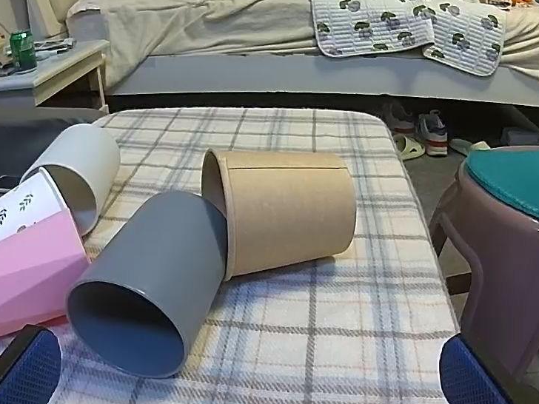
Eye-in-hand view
On a mirror-reversed display of this view, which side of the dark grey cup seen at (184, 240) would the tan cup seen at (287, 207) show up on, left or right?
Answer: Left.
When the tan cup seen at (287, 207) is spotted after the dark grey cup seen at (184, 240) during a straight side-to-side glance across the photo, toward which side, right or left, is the glance moving?
Answer: Right.
